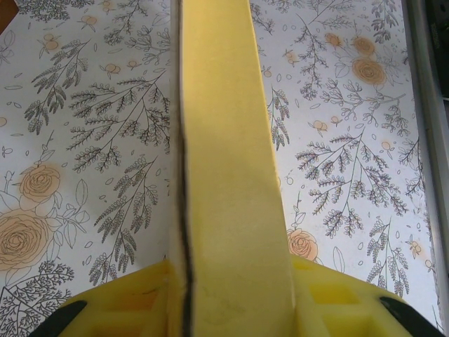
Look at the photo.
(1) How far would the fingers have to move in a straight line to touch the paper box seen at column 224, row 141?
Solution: 1.8 in
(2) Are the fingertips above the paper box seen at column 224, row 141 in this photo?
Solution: no
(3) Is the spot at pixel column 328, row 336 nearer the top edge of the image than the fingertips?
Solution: no
